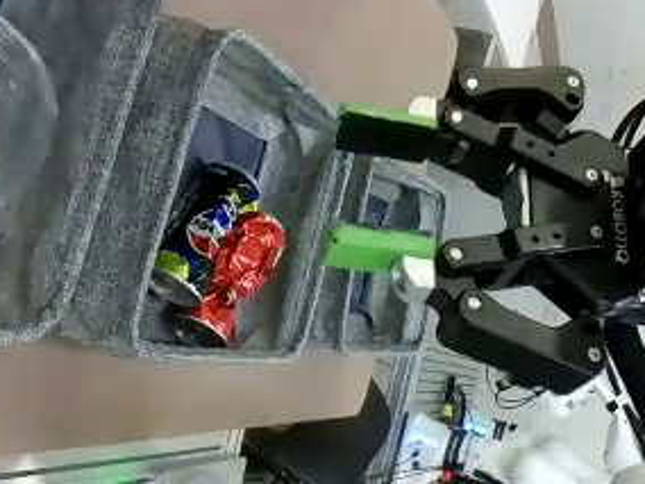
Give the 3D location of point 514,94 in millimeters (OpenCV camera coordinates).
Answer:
(76, -61, 324)

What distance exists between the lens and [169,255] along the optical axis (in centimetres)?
60.3

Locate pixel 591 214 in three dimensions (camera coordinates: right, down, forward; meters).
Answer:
(0.105, -0.013, 0.313)

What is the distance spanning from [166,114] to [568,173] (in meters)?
0.277

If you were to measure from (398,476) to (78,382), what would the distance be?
5.312 ft

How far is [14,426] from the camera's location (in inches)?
20.49

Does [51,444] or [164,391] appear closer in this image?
[51,444]

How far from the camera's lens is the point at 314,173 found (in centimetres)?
76.5

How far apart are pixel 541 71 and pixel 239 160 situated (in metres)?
0.425

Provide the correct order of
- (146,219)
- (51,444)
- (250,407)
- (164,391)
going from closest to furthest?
(146,219), (51,444), (164,391), (250,407)

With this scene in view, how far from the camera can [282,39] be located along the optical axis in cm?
75.7

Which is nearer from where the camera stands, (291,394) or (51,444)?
(51,444)

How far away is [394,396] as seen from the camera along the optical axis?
6.829 feet

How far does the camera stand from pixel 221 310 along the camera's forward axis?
65.6 centimetres

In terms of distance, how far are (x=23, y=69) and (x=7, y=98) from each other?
20 millimetres

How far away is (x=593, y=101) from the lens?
145.40 inches

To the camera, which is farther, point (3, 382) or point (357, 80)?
point (357, 80)

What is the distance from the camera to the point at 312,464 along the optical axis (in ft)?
5.488

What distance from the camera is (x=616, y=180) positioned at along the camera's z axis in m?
0.317

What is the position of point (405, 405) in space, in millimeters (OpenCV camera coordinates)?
(212, 417, 2071)

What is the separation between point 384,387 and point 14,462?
1.468 metres

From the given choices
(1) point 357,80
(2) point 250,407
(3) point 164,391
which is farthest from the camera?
(1) point 357,80

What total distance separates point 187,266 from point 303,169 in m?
0.202
